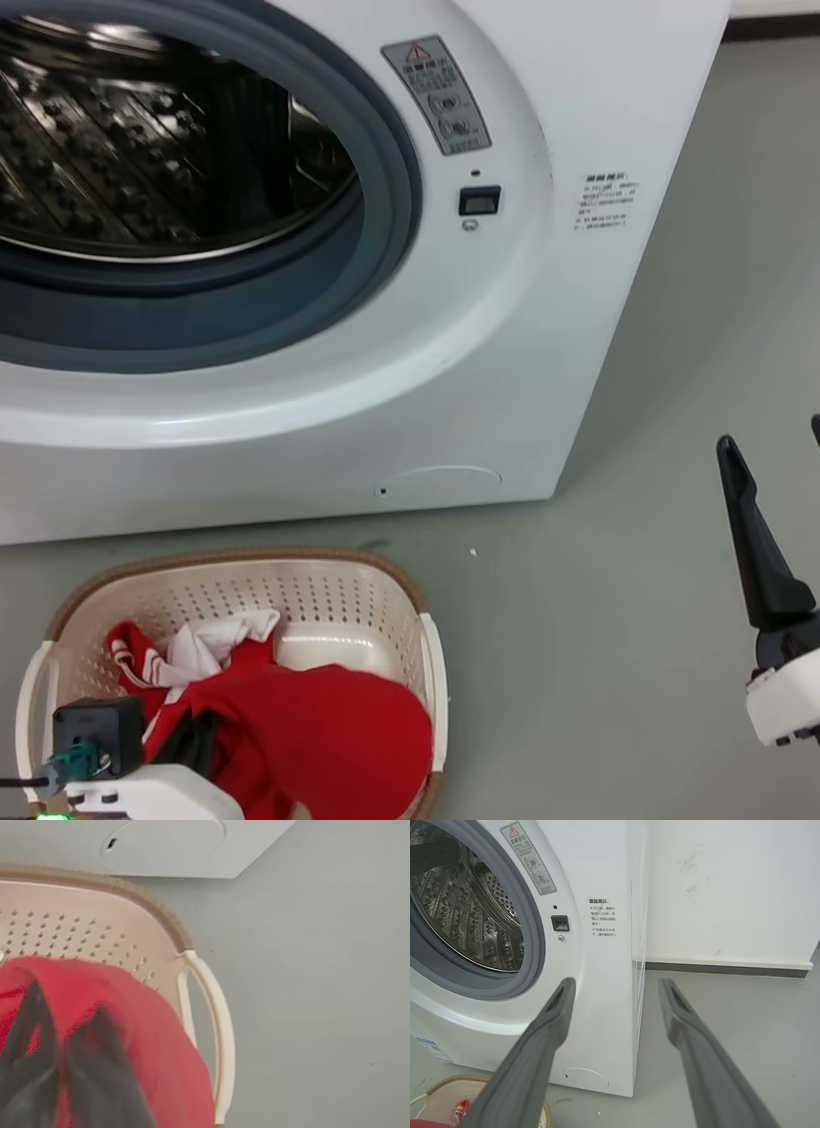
| closer one (the spot at x=242, y=1006, the spot at x=140, y=901) | spot at x=140, y=901 |
| distance from camera to the spot at x=91, y=824 (m) | 0.405 |
| the spot at x=364, y=1111 depth (from camera) (m) | 0.566 |
